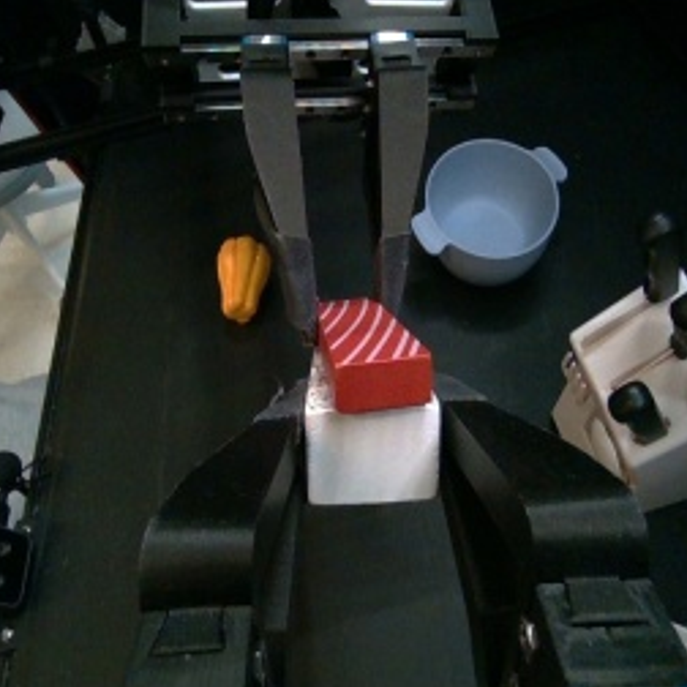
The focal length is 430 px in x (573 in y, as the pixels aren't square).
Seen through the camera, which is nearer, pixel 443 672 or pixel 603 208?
pixel 443 672

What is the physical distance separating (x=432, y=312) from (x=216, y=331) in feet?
0.699

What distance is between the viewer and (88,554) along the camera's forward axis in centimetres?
33.5

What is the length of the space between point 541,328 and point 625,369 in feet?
0.495

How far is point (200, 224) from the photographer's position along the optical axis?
20.14 inches

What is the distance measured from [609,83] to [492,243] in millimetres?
300

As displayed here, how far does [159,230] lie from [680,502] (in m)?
0.544

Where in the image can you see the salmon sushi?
(374, 353)

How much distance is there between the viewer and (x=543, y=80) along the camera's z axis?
577 mm

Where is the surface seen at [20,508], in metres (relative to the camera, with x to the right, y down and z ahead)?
(-0.275, 0.105, 0.360)

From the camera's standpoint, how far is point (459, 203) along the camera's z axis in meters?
0.444

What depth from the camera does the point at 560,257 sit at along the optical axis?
1.389 feet

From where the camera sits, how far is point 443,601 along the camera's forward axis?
0.962ft

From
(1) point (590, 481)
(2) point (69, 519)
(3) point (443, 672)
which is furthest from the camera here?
(2) point (69, 519)

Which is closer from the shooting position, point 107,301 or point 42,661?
point 42,661

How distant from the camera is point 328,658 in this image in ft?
0.932

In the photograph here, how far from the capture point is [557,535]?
71 millimetres

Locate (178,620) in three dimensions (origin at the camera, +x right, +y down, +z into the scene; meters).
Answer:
(-0.027, 0.034, 0.069)
